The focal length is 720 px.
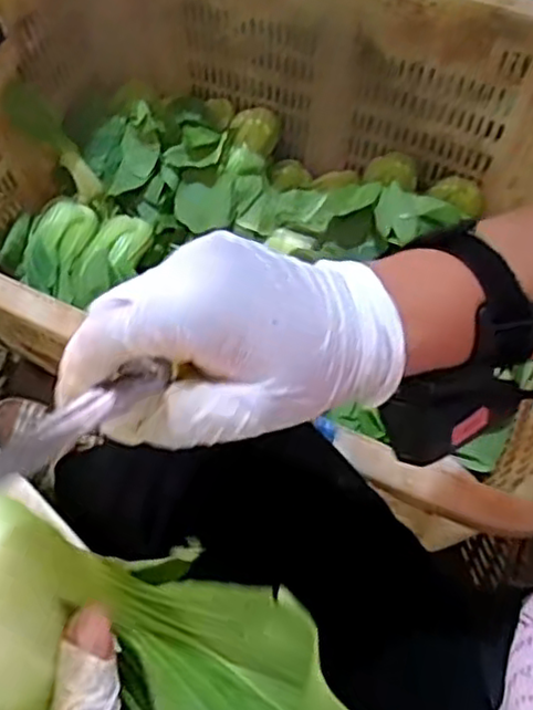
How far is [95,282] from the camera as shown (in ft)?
2.645

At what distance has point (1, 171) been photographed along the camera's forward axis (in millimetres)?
813

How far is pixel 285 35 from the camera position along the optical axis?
80.9cm

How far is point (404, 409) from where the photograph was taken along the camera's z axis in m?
0.349

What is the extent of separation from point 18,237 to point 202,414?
0.652 metres

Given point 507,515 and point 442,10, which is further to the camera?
point 442,10

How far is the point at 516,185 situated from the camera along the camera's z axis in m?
0.816

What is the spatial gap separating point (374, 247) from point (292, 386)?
0.569 m

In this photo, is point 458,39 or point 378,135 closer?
point 458,39

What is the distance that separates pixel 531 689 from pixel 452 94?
0.635 meters

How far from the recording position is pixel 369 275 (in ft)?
0.981

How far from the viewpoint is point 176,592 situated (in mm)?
270

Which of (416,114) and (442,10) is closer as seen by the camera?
(442,10)

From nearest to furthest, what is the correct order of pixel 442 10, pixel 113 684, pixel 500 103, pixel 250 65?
pixel 113 684 < pixel 442 10 < pixel 500 103 < pixel 250 65

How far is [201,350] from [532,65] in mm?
610

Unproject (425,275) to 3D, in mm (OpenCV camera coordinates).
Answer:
(68, -36, 316)

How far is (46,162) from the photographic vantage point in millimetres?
865

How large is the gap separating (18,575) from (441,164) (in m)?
0.777

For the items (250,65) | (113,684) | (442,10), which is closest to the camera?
(113,684)

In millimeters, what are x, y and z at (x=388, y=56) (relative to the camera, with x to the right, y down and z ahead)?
(137, -331, 767)

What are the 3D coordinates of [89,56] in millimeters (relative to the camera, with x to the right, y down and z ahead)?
(-237, -399, 902)

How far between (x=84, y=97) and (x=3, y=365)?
0.383 metres

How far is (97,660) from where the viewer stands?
23.9cm
